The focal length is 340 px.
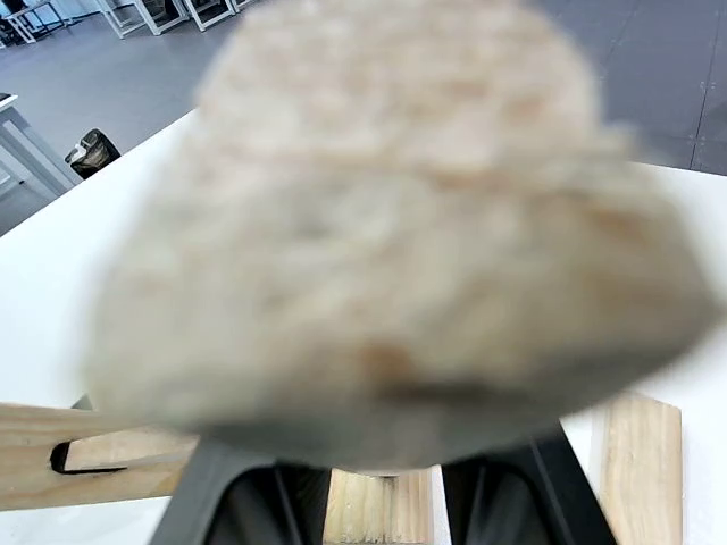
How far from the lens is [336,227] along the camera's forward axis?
4.7cm

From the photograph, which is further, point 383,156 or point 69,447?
point 69,447

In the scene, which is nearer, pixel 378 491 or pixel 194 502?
pixel 194 502

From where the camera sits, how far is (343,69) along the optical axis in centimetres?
5.4

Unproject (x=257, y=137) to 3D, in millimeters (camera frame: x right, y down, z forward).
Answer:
(-18, -24, 55)

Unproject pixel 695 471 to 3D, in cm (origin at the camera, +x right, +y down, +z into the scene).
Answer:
(17.9, 10.1, 18.6)

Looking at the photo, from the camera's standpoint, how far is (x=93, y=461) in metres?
0.145

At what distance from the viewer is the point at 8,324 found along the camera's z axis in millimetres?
436

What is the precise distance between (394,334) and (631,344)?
0.028 meters

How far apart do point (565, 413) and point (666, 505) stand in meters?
0.217

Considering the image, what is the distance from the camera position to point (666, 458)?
19.3 cm

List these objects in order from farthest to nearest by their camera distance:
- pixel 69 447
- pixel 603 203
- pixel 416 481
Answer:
1. pixel 416 481
2. pixel 69 447
3. pixel 603 203

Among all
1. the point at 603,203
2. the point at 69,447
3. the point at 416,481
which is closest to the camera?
the point at 603,203

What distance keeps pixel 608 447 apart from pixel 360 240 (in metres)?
0.236

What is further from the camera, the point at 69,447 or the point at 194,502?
the point at 69,447

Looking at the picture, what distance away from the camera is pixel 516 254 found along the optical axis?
0.039 m

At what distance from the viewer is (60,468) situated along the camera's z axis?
140 mm

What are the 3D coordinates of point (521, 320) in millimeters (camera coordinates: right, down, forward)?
(17, 3, 38)

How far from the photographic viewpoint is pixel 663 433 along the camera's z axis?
200 millimetres

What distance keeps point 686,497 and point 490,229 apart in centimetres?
24.2

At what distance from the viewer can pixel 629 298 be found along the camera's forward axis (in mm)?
37

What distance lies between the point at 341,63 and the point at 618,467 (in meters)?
0.247
